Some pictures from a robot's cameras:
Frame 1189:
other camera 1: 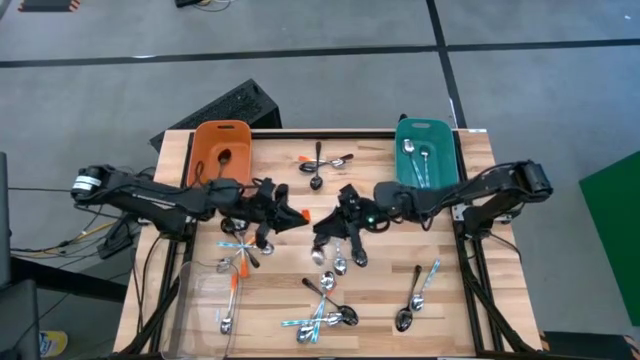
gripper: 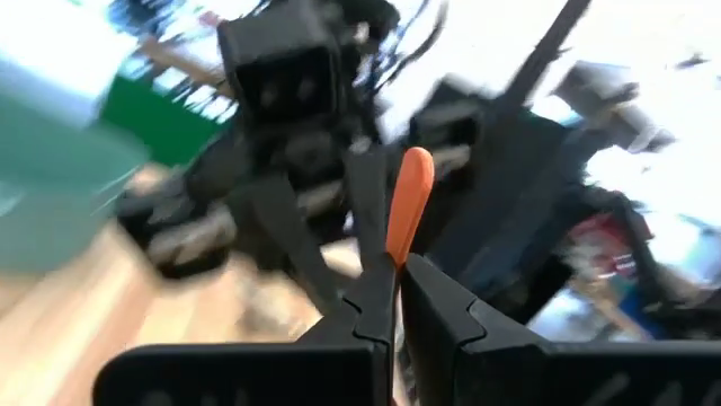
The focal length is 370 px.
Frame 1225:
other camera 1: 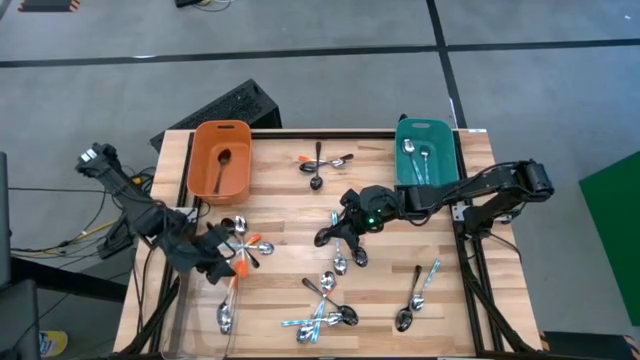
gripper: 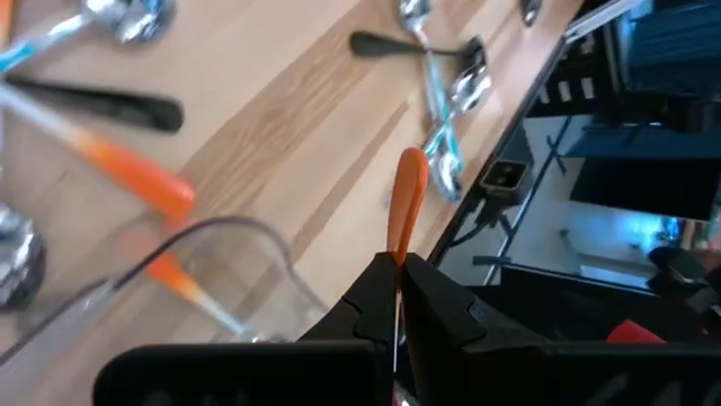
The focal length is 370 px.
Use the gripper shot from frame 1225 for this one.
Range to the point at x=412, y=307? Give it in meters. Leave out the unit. 0.087
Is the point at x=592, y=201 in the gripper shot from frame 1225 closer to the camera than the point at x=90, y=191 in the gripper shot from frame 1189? No.
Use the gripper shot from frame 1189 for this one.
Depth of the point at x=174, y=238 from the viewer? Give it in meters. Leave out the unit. 0.178
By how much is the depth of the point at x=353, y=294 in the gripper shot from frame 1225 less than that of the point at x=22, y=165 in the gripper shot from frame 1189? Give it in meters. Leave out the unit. 0.395
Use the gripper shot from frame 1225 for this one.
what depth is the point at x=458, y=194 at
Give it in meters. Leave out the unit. 0.379
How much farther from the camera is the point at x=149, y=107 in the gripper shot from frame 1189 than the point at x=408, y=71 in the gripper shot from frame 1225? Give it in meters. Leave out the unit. 1.105
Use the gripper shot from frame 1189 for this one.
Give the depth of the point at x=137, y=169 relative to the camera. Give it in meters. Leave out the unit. 0.471
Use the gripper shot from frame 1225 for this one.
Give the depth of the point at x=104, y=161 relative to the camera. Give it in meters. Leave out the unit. 0.180
